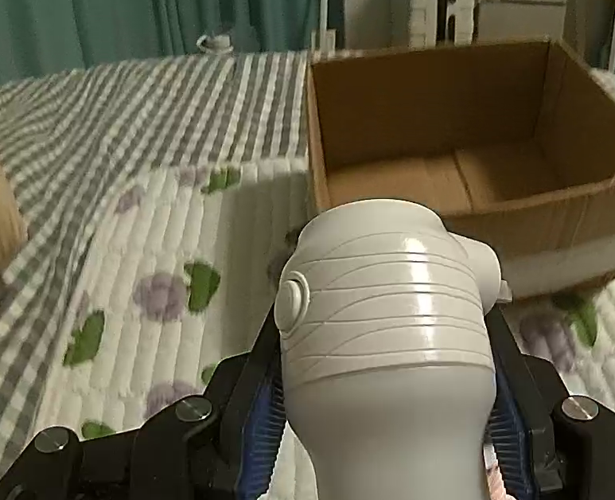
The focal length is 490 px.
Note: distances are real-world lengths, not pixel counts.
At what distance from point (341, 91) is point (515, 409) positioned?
344 millimetres

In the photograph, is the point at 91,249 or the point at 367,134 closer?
the point at 91,249

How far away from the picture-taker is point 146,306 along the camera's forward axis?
0.334 metres

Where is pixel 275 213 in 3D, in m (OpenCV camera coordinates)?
(-0.027, -0.030, 0.407)

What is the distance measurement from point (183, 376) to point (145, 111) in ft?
1.130

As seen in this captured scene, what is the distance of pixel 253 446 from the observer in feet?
0.264

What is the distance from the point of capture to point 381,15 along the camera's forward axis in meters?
2.064

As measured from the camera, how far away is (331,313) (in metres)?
0.090

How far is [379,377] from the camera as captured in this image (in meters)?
0.080

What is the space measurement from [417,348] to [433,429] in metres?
0.015

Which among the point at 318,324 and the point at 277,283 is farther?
the point at 277,283

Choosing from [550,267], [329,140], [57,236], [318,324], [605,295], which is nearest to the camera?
[318,324]

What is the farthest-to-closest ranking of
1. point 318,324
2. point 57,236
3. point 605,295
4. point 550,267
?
point 57,236 → point 605,295 → point 550,267 → point 318,324

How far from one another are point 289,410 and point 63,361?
0.855 ft

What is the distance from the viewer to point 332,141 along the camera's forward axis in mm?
417

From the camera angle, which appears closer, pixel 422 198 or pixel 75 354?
pixel 75 354

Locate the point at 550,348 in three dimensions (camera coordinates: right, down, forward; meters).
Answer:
(0.162, 0.071, 0.300)

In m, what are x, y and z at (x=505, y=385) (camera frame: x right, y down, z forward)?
(0.036, 0.026, 0.084)

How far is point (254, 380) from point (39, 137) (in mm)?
521

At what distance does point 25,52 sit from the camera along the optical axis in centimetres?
117.0

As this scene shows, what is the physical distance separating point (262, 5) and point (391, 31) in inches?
24.65

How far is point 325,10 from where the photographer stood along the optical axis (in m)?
1.988

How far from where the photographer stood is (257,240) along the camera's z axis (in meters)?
0.387
